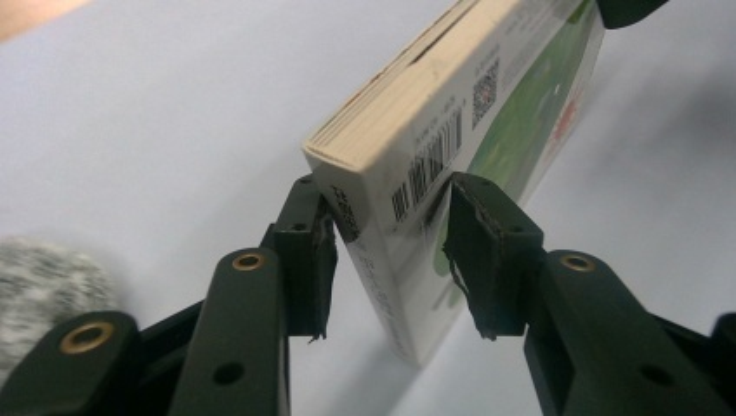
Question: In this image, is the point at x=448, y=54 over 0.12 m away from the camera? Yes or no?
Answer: No.

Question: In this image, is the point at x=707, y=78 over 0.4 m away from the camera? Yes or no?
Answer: No.

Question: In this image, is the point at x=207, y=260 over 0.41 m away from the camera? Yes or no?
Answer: No.

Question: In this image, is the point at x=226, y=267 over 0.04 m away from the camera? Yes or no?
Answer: Yes.

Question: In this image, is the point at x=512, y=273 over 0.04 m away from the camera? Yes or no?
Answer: Yes.

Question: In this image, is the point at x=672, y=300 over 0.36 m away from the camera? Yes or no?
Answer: No.

